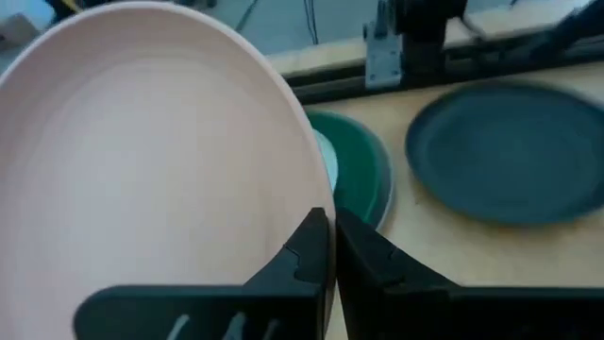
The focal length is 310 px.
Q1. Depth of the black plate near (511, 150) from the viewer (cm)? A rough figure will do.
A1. It's roughly 33 centimetres from the lens.

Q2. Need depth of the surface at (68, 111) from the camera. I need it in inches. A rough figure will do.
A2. Approximately 6 inches.

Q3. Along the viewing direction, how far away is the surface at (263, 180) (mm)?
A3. Around 128 millimetres.

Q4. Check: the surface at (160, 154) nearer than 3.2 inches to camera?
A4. no

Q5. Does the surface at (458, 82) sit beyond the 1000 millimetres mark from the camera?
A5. no

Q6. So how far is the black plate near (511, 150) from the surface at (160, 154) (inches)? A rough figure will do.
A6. Close to 14 inches.

